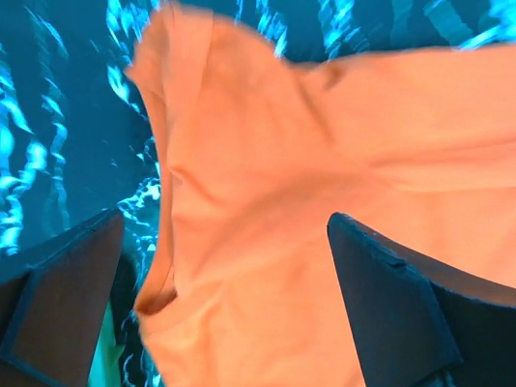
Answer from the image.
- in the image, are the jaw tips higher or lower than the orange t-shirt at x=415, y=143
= lower
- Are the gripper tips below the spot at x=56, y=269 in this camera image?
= no
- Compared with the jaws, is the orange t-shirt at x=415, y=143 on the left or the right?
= right
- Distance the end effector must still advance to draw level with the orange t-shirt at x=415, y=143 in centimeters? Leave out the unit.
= 13.2
